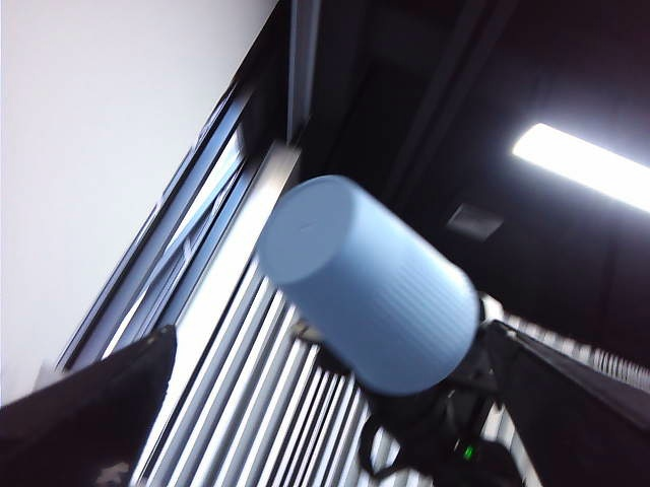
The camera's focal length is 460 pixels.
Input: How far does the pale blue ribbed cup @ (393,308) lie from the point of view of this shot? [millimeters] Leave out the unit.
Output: 195
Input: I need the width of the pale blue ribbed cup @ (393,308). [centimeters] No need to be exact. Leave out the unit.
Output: 6
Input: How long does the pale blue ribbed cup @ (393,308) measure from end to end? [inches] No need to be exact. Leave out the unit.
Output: 4
